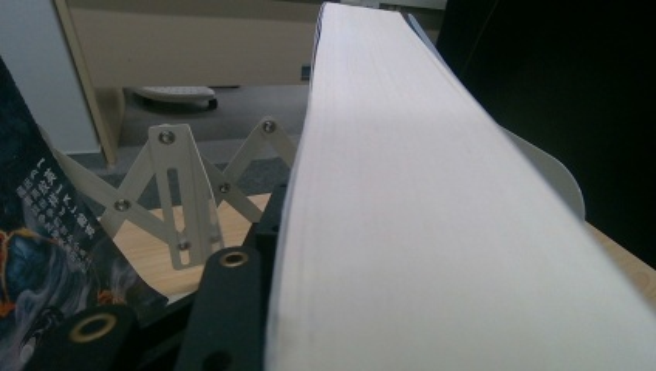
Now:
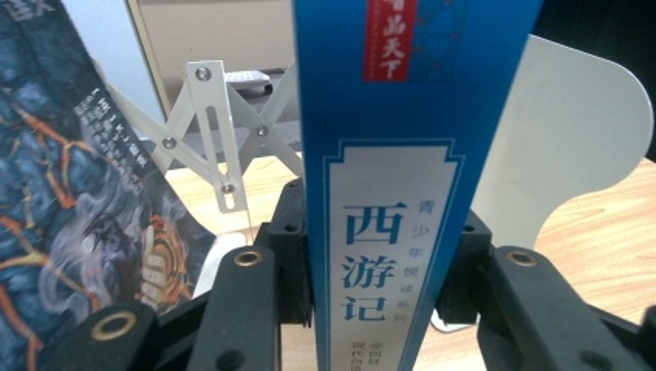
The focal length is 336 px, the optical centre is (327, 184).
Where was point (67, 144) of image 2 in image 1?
[7, 236]
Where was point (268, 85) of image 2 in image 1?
[213, 100]
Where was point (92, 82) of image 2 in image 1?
[37, 152]
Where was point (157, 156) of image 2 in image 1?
[105, 220]
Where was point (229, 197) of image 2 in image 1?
[185, 253]
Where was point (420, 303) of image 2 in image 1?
out of view
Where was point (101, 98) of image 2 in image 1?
[46, 168]
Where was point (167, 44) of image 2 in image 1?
[102, 52]
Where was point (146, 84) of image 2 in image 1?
[73, 93]
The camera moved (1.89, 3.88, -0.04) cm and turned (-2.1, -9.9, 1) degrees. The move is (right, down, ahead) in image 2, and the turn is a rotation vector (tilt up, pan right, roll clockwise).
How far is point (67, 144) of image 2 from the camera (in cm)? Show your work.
In image 1: (7, 236)
Lens distortion: small
Without the rotation = (7, 236) rotated by (2.1, 9.9, -1) degrees = (105, 222)
Disparity in y = 222 − 144 = 78 px
Pixels from centre = 222 − 184 = 38 px
Depth = (focal length × move down − pixels from centre × move ahead) ÷ disparity = (336 × 3.88 − 38 × (-0.04)) ÷ 78 = (1303.68 − (-1.52)) ÷ 78 = 1305.2 ÷ 78 = 16.7 cm
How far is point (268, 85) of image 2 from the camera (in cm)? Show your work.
In image 1: (213, 100)
Lens distortion: small
Without the rotation = (213, 100) rotated by (2.1, 9.9, -1) degrees = (272, 92)
Disparity in y = 92 − 85 = 7 px, too small to triangulate
Depth ≈ 196.9 cm
